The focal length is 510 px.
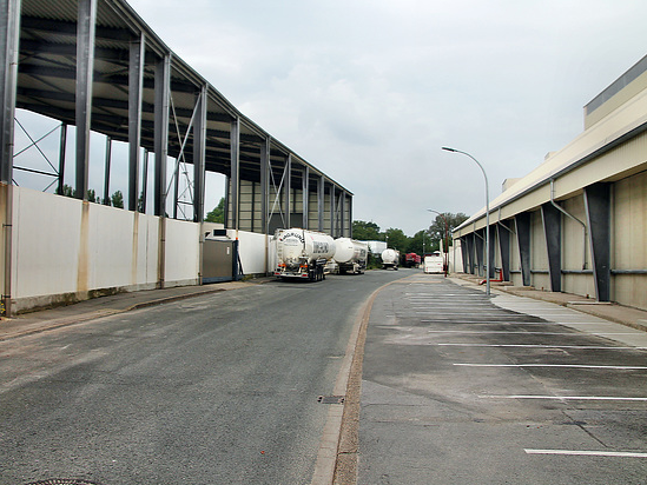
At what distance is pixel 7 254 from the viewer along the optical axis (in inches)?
497

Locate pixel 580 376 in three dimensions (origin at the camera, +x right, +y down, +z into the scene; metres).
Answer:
(3.89, 2.03, 7.89)

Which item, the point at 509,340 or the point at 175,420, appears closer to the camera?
the point at 175,420

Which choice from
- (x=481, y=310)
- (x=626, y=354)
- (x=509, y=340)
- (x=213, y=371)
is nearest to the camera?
(x=213, y=371)

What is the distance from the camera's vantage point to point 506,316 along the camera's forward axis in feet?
52.5

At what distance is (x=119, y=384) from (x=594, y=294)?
17.9 meters

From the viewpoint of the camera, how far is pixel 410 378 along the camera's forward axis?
772cm

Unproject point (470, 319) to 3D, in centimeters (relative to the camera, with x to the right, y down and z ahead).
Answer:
(432, 227, 1518)

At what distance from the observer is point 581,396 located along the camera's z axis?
6.74m

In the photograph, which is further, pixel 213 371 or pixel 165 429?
pixel 213 371

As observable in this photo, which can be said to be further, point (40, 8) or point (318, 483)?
point (40, 8)

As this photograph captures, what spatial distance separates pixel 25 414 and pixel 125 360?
292 centimetres

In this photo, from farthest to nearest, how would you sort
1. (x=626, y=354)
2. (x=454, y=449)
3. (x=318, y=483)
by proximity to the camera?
1. (x=626, y=354)
2. (x=454, y=449)
3. (x=318, y=483)

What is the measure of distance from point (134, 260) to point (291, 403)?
1584cm

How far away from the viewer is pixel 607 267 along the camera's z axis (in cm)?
1733

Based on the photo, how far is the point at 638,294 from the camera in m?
15.7

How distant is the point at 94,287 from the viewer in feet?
57.2

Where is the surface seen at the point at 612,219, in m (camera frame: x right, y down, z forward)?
(9.65, -0.77, 17.42)

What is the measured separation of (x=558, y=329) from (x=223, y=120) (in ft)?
87.5

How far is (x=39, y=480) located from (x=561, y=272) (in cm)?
2292

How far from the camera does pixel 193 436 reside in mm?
5043

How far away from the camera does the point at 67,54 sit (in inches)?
884

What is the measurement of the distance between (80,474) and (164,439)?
960mm
